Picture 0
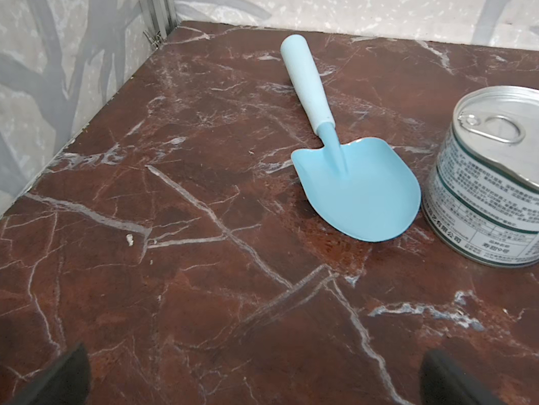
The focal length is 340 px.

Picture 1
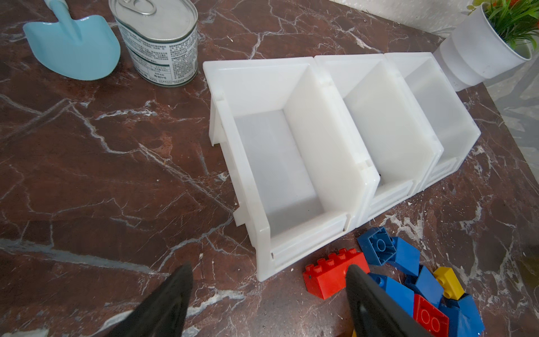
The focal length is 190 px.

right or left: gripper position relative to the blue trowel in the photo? right
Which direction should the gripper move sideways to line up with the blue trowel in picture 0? right
